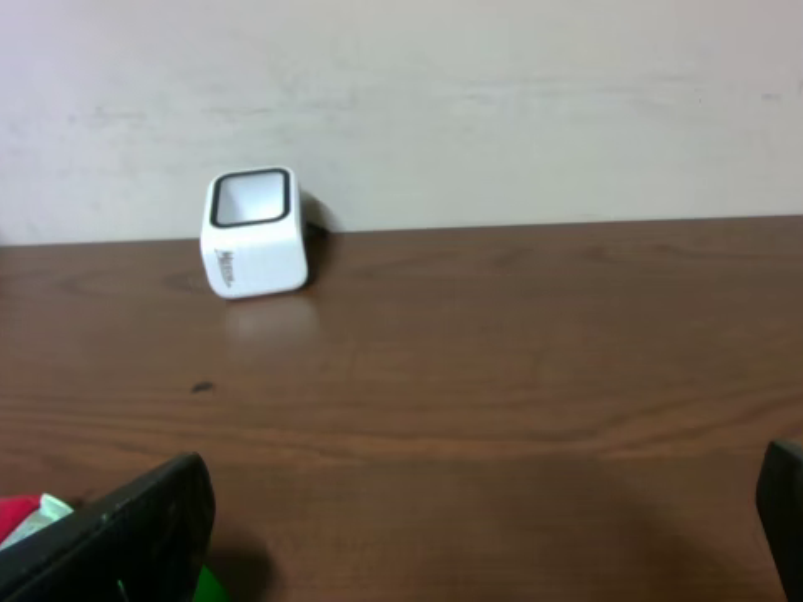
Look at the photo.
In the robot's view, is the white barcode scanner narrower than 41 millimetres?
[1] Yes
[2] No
[2]
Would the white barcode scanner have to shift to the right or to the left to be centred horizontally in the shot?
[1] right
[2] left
[1]
